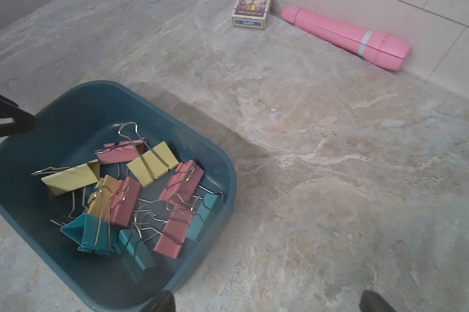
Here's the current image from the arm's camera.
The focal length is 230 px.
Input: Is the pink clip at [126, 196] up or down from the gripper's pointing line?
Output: Down
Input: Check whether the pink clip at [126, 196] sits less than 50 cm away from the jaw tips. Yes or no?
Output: Yes
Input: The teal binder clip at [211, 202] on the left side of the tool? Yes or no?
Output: Yes
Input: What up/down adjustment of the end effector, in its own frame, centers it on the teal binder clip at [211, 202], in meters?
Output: 0.058 m down
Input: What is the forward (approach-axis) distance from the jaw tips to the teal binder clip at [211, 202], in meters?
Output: 0.152 m
